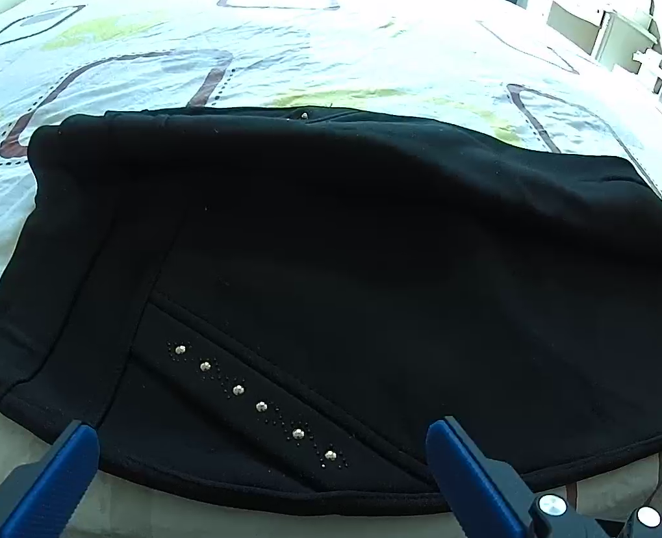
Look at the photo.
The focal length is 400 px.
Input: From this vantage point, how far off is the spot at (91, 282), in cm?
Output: It's about 17.9 centimetres away.
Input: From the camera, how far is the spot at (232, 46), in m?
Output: The spot at (232, 46) sits about 0.434 metres away.
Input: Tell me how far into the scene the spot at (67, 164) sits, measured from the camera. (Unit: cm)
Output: Roughly 21.8 centimetres from the viewpoint.
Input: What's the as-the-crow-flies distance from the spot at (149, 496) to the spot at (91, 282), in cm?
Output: Around 11.2 centimetres, point to point.
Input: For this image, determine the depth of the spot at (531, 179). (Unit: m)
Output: Estimated at 0.259 metres.
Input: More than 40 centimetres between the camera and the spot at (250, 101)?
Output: no
